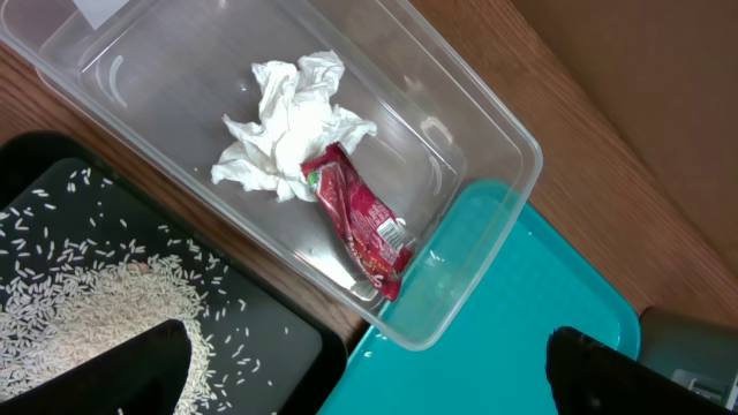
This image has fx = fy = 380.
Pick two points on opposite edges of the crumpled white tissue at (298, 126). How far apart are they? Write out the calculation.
Physical size ≈ 12.6 cm
Endpoints: (278, 200), (320, 52)
Size in pixels = √((320 - 278)² + (200 - 52)²) = 154 px
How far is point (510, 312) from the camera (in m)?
0.397
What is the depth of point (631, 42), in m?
0.385
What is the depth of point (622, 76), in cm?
41.9
